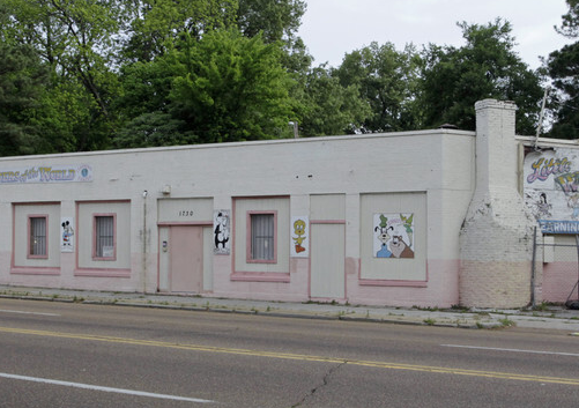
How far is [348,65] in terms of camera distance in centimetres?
6321

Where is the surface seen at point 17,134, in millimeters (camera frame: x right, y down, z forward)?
(-15501, -3954, 41929)

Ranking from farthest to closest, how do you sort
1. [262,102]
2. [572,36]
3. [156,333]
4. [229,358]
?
[572,36] → [262,102] → [156,333] → [229,358]

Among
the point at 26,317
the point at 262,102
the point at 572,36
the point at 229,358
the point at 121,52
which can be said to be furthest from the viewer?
the point at 121,52

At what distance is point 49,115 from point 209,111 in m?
18.7

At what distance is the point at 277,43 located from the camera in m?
38.6

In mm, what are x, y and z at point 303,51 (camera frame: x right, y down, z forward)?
(1035, -11235, 53484)

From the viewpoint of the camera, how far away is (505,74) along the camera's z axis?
48.4 meters

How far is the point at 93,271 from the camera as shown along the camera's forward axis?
79.2 feet

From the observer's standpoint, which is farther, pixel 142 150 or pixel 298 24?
pixel 298 24

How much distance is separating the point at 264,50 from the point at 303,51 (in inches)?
840

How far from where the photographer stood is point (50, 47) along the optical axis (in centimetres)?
5003

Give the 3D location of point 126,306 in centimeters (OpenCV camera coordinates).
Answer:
(-449, 284, 2010)

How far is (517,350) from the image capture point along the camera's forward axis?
38.7 feet

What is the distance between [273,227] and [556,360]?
12.1m

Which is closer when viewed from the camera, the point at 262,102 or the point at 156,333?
the point at 156,333

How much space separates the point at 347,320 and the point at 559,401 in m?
9.90

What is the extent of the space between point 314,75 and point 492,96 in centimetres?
1214

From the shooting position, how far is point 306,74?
5135cm

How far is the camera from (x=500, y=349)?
11943mm

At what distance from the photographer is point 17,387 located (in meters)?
8.28

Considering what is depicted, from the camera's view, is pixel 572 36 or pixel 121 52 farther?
pixel 121 52

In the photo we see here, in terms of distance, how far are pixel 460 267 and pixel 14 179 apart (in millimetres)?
15817
